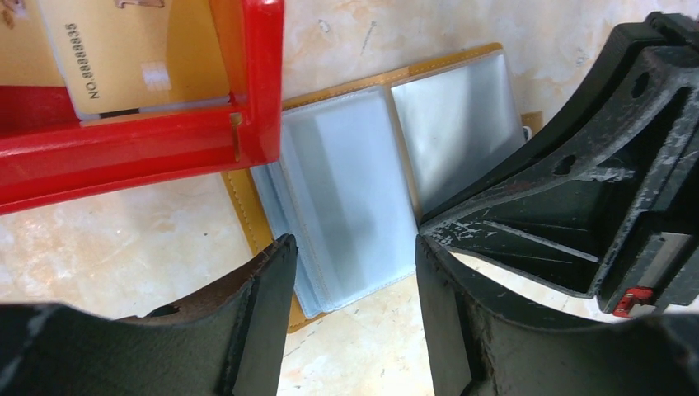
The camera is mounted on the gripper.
The approach depth from the fingertips to the yellowish credit card at (x=137, y=51) is about 4 cm.
Seen from the wrist camera, the yellowish credit card at (x=137, y=51) is offset from the fingertips by 8 cm to the left.
